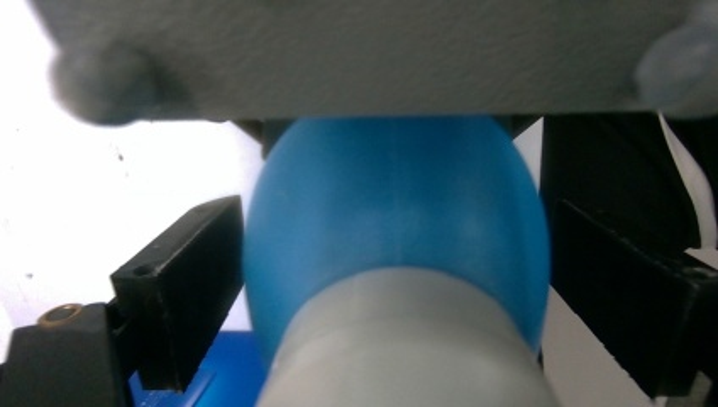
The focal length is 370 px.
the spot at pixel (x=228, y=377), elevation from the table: 5 cm
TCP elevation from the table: 14 cm
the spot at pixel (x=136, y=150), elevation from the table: 0 cm
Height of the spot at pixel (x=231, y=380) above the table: 5 cm
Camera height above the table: 24 cm
